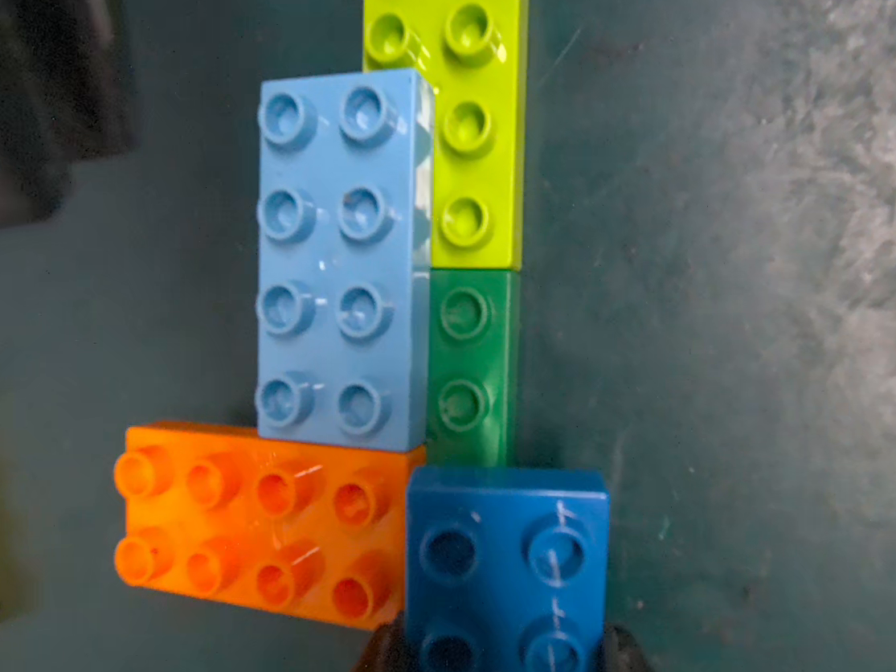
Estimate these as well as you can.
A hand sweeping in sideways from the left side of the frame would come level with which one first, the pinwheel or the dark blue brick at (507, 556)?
the pinwheel
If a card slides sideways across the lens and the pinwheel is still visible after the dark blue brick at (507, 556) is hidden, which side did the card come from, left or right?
right
